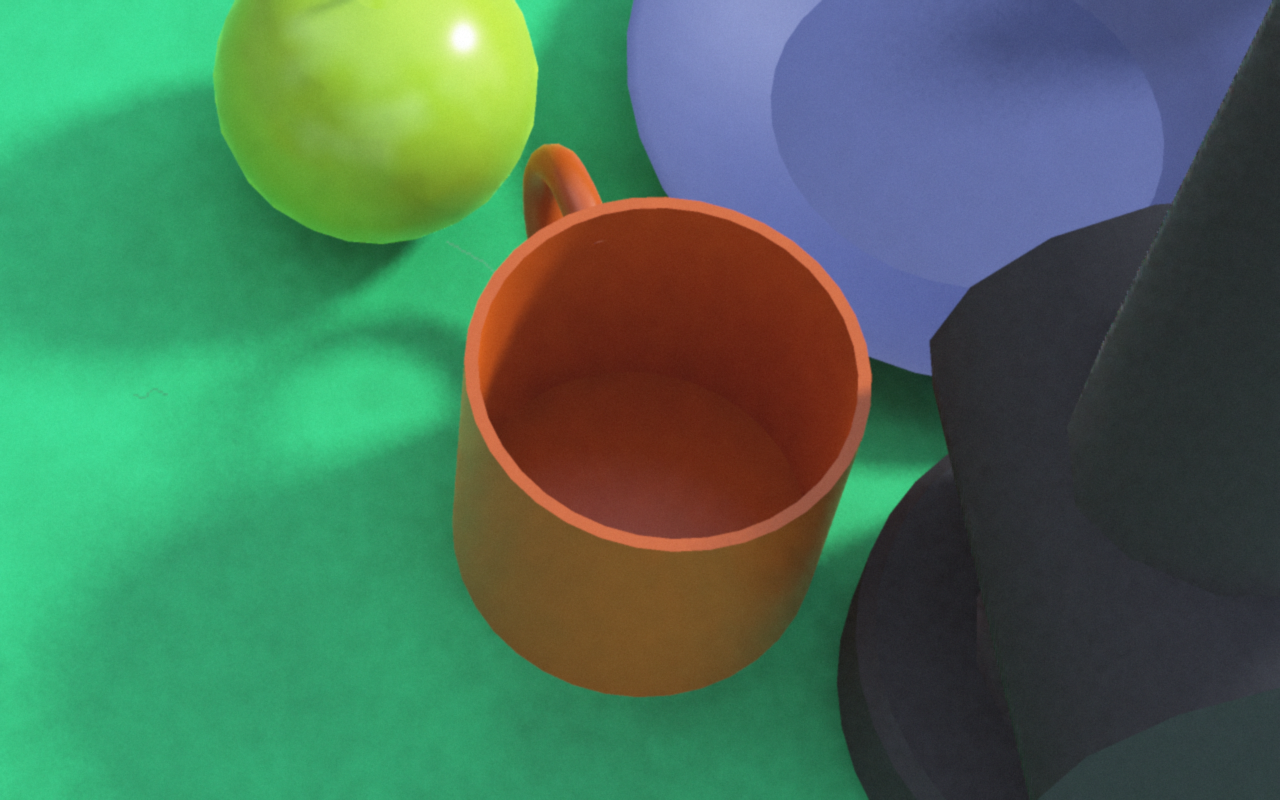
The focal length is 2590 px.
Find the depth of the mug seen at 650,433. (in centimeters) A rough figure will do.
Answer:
~66 centimetres.
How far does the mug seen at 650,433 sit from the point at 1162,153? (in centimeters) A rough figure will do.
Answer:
~17 centimetres.
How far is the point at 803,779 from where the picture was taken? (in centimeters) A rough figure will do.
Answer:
~62 centimetres.
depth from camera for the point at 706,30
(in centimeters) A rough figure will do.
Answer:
~71 centimetres.
